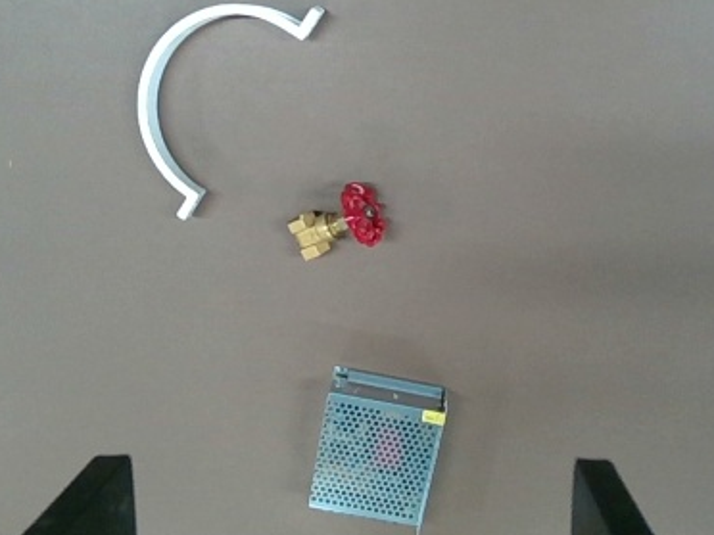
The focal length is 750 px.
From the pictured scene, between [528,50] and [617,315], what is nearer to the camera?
[528,50]

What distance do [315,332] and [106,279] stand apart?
185 mm

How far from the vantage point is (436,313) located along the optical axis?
634 mm

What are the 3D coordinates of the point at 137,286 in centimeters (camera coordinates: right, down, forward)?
(-18.7, 1.6, 65.1)

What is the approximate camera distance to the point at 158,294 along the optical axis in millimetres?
651

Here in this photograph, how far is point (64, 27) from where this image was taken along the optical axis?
594mm

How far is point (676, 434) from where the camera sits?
0.647 m

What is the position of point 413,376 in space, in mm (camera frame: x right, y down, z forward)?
(50, 94, 652)

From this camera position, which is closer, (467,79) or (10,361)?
(467,79)

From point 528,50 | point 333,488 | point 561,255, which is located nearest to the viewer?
point 528,50

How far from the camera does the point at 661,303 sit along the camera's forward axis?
0.616 meters

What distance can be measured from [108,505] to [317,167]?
18.94 inches

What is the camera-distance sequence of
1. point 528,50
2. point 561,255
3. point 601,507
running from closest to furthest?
point 601,507 → point 528,50 → point 561,255

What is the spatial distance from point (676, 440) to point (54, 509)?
62.4 cm

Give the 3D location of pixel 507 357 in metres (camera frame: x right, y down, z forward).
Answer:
(0.130, 0.077, 0.640)

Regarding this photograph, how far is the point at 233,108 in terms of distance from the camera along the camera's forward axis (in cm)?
60.0

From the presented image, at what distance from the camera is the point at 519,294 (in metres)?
0.624

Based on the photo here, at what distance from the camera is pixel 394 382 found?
25.57 inches

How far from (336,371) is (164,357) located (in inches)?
5.99

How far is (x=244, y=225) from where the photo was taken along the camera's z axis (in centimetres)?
62.7

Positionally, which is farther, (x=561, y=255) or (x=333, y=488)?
(x=333, y=488)

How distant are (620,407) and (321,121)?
1.168ft

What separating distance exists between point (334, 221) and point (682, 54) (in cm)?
30.4
